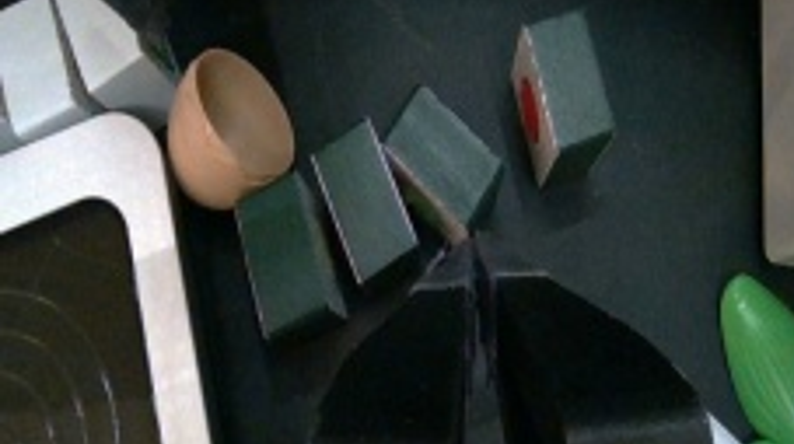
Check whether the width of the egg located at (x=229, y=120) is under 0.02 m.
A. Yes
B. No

B. No

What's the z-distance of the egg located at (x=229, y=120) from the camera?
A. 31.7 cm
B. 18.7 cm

B. 18.7 cm

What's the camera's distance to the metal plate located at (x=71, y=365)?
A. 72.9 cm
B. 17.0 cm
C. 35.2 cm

B. 17.0 cm

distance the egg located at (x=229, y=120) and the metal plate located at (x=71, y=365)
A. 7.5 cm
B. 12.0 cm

A. 7.5 cm

